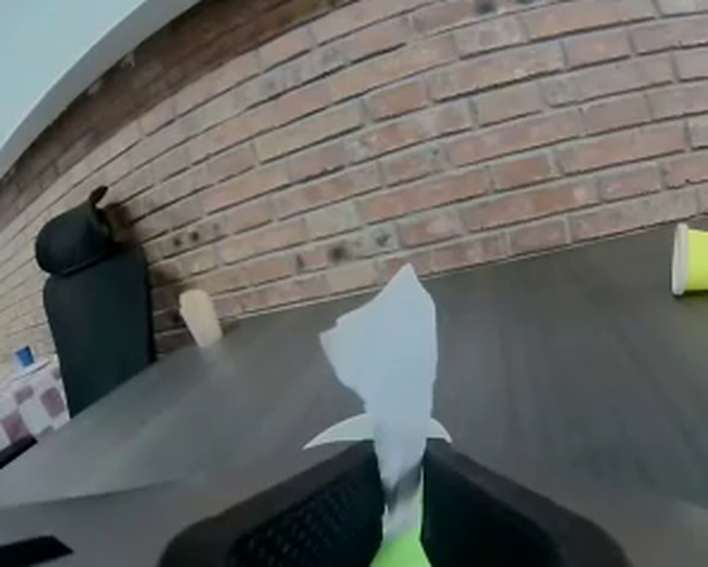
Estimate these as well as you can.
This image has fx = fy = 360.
the black chair at [99, 309] or the small pale cup at [199, 314] nearer to camera The small pale cup
What's the range from the camera to the spot at [589, 448]? 0.171 metres
In this picture, how far from the camera is the spot at [168, 374]? 0.553 metres
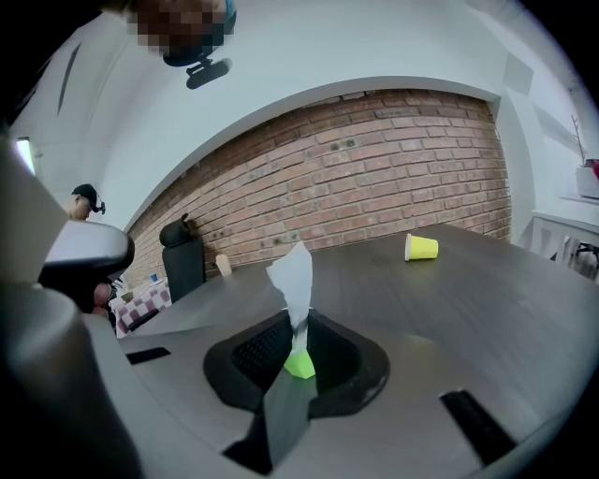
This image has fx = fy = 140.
the spot at [191, 183] or the spot at [286, 137] nearer to camera The spot at [286, 137]
What's the range from the camera to the spot at [385, 153]? 0.473 metres
In this picture, how far from the camera is the spot at [256, 286]? 0.419 metres
